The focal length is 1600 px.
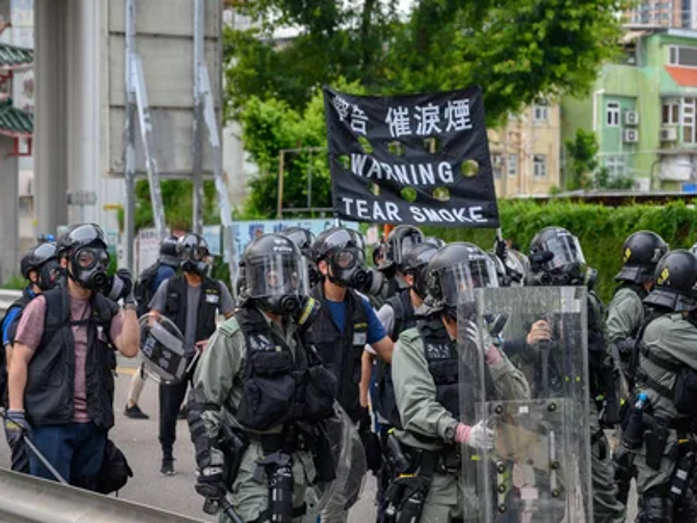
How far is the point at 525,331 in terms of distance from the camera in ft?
19.7

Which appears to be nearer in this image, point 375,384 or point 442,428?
point 442,428

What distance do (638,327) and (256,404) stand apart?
372 cm

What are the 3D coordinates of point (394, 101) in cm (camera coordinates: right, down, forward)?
(37, -129, 1286)

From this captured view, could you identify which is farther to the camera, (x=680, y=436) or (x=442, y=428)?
(x=680, y=436)

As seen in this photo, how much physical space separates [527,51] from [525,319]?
1131 inches

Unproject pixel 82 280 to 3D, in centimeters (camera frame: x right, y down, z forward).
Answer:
(-128, 9, 776)

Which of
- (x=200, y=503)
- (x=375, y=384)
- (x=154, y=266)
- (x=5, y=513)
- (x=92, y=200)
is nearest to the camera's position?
(x=5, y=513)

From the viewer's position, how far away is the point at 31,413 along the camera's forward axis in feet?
25.5

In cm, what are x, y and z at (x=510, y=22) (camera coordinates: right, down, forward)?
(351, -517, 3461)

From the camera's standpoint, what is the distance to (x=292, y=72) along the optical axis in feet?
127

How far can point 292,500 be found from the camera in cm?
679

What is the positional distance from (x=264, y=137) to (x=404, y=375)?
104ft

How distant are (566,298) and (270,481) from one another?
1602 mm

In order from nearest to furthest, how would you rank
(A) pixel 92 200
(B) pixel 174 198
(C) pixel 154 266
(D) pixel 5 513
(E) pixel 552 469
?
(E) pixel 552 469, (D) pixel 5 513, (C) pixel 154 266, (A) pixel 92 200, (B) pixel 174 198

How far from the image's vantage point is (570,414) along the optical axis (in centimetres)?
603

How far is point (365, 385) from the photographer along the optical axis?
907 cm

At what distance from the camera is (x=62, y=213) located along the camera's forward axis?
42.6 metres

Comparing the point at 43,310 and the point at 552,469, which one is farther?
the point at 43,310

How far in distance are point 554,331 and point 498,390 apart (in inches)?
12.3

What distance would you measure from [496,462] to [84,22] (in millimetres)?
34165

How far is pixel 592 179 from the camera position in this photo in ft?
219

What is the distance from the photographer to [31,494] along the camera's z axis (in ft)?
23.8
